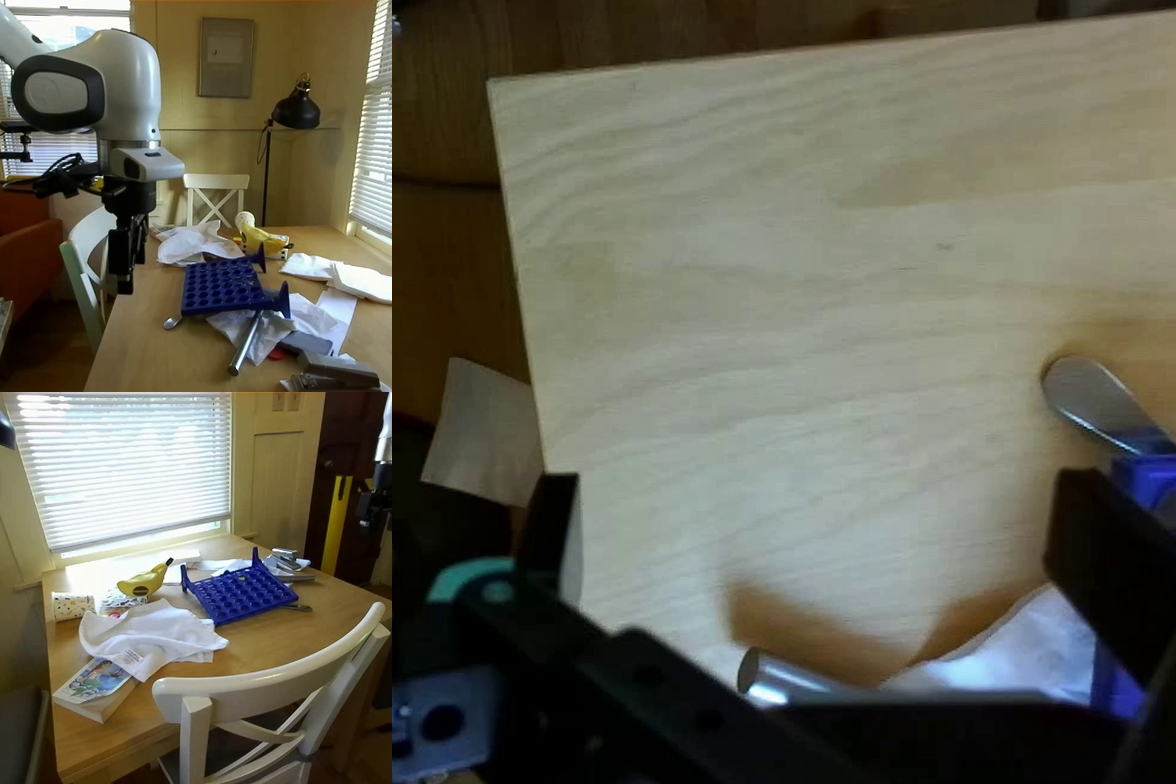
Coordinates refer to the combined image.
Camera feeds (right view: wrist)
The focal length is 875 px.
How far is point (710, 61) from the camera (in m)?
0.335
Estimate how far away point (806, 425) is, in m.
0.377
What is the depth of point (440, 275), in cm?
107.8
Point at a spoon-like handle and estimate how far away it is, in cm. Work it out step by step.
Location: (1098, 402)
Opposite edges: (1097, 439), (1127, 387)
Size in the image = sqrt((1127 - 1097)^2 + (439 - 387)^2) = 60 px
True size: about 2.5 cm
Distance from the camera = focal length * true size / size in the image = 875 * 2.5 / 60 = 36.5 cm
